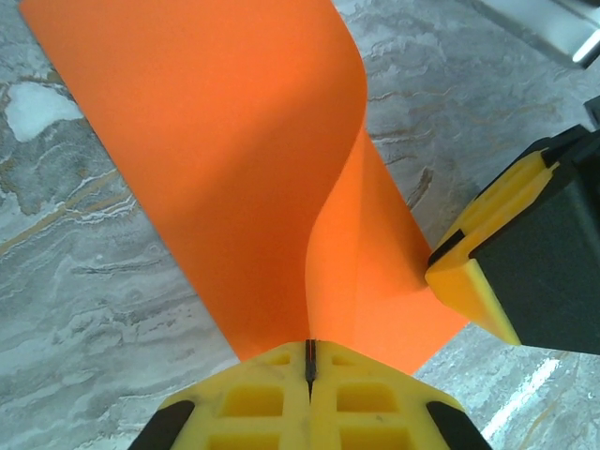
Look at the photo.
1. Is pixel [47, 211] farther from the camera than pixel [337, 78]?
No
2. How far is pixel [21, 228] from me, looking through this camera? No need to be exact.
Maybe 5 inches.
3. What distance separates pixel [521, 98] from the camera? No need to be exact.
Roughly 8 inches.
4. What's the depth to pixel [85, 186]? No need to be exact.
It's 5 inches away.
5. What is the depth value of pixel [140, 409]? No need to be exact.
Somewhere near 5 inches.
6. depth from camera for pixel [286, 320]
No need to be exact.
Estimated at 6 inches.
